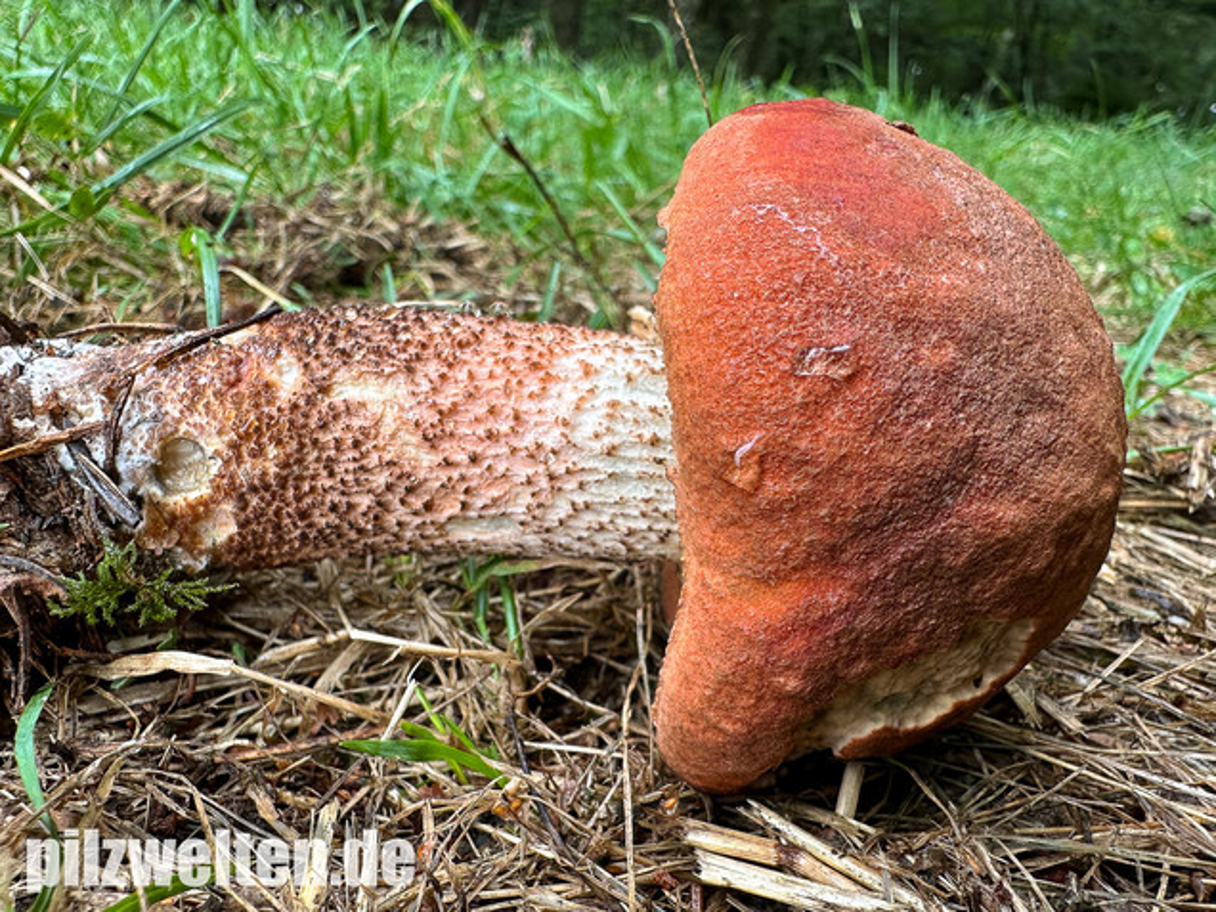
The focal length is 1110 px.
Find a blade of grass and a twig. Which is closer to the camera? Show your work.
Blade of grass: pixel (169, 148), depth ≈ 23.8 cm
Twig: pixel (167, 358), depth ≈ 19.7 cm
Comparison: 19.7 < 23.8
Answer: twig
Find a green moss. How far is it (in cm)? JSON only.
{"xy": [130, 591], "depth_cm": 19.7}
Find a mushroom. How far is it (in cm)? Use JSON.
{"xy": [868, 438], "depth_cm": 15.0}
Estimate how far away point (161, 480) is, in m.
0.195
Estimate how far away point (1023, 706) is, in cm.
20.3
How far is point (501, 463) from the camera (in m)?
0.190
